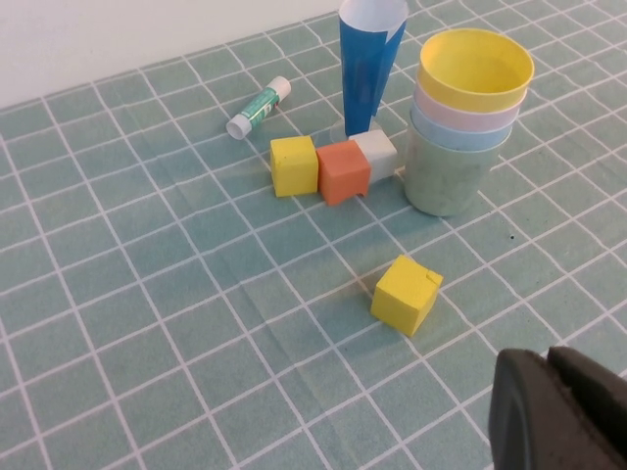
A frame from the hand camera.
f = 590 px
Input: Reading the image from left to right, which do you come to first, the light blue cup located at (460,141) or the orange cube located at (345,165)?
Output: the orange cube
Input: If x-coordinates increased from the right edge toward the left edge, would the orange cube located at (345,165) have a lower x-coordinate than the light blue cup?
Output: no
